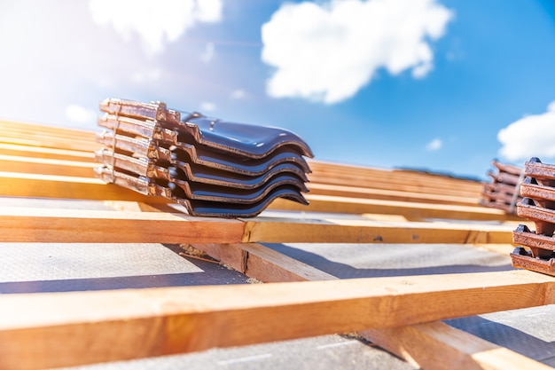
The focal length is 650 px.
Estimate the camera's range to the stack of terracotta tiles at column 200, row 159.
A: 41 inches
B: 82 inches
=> A
